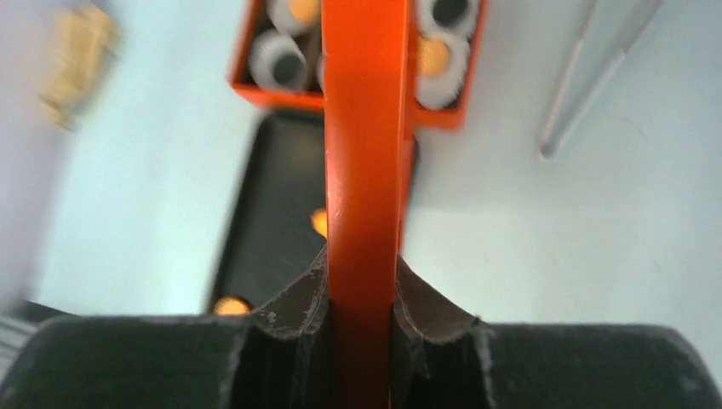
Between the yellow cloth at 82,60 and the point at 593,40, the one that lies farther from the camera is the yellow cloth at 82,60.
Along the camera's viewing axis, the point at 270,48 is 51.4 centimeters out.
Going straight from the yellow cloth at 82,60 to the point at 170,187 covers 29.3 centimeters.
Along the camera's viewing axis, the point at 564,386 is 3.0 centimeters out.
